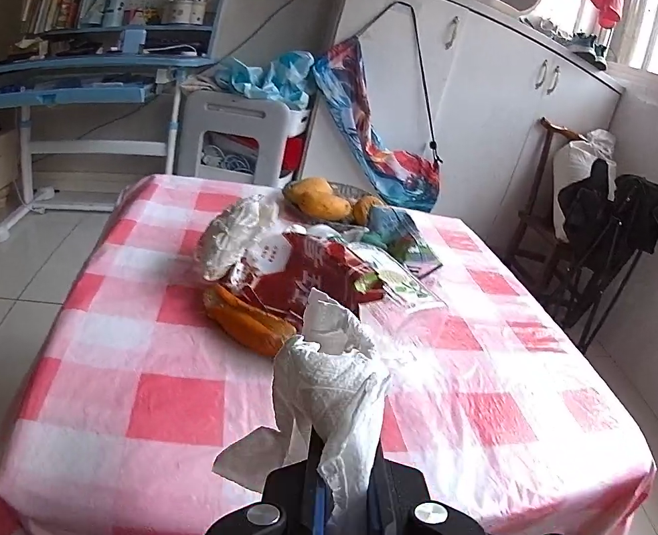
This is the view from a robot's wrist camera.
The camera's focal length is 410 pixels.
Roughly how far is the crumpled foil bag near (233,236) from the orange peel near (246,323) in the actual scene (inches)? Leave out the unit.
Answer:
2.9
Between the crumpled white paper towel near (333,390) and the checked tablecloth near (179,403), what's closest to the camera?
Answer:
crumpled white paper towel
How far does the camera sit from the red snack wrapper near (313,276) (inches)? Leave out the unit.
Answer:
12.4
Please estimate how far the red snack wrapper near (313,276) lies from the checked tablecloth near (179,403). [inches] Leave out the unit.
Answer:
5.4
